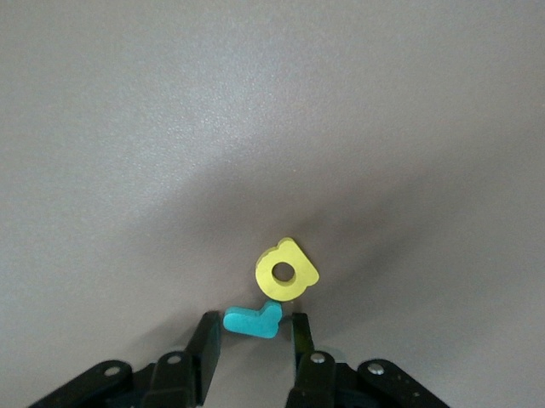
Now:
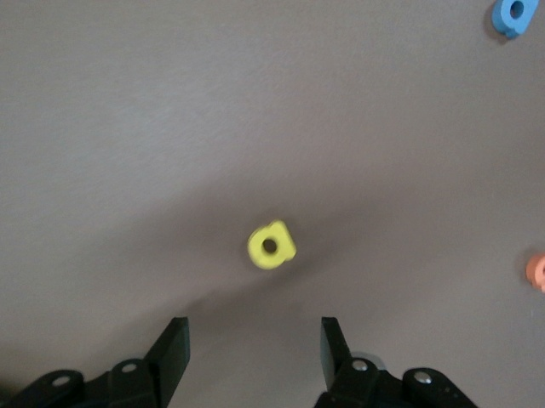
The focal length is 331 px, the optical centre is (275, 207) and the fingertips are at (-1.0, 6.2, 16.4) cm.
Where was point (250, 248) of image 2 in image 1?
[258, 277]
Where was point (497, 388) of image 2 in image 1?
out of view
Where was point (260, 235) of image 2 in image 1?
[267, 260]
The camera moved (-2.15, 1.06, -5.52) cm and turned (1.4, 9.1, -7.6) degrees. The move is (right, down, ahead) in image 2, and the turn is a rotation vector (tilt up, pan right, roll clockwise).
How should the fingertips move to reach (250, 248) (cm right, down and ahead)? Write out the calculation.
Same point in image 1: (258, 277)
Lens distortion: small
With the camera's turn undone = (258, 277) rotated by (-1.4, -9.1, 7.6) degrees = (194, 281)
Parallax in x = 194 - 250 = -56 px
Pixels from centre = 194 - 275 = -81 px
Depth = (focal length * move right - pixels from centre * move ahead) / parallax = (331 * (-2.15) - (-81) * (-5.52)) / (-56) = (-711.65 - 447.12) / (-56) = -1158.77 / (-56) = 20.7 cm
Right of the camera = (x - centre x) * depth / focal length = (250 - 275) * 20.7 / 331 = -1.6 cm
Down from the camera = (y - centre y) * depth / focal length = (248 - 207) * 20.7 / 331 = 2.6 cm
Offset = (right, down, depth) - fingertips = (-1.6, 2.6, 20.7) - (-1.0, 6.2, 16.4) = (-0.6, -3.6, 4.3) cm
Between the fingers? no
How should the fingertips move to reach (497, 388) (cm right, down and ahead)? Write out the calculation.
Same point in image 1: out of view, so can't triangulate
Depth by eye: about 25.2 cm
Right of the camera: about 17.1 cm
Down from the camera: about 14.0 cm
Offset = (right, down, depth) - fingertips = (17.1, 14.0, 25.2) - (-1.0, 6.2, 16.4) = (18.1, 7.8, 8.8) cm
Between the fingers? no
